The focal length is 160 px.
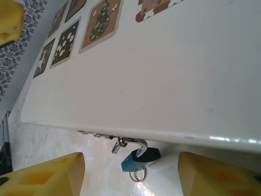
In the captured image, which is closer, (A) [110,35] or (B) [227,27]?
(B) [227,27]

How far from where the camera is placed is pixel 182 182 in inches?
3.51

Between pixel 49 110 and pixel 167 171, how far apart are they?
100mm

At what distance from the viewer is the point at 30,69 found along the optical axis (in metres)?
0.645

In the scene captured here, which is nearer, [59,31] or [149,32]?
[149,32]

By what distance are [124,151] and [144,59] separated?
0.408ft

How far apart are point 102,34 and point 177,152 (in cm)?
10.2

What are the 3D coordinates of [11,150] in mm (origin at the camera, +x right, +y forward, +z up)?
(-326, 435, -140)

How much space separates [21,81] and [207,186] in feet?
2.462

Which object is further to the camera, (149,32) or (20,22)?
(20,22)

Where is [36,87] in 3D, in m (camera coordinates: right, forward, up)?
(-0.087, 0.147, 0.011)

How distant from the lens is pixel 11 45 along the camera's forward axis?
0.590m

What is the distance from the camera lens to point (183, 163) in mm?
87

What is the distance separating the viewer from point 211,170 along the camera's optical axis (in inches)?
2.76

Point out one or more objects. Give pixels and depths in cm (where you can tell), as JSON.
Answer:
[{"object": "thin wire ring", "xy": [138, 176]}, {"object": "small metal hasp", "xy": [117, 145]}, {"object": "padlock", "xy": [141, 159], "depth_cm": 12.0}]

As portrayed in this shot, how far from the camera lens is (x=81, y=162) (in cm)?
8.9

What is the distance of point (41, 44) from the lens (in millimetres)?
641

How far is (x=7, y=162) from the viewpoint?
0.399m
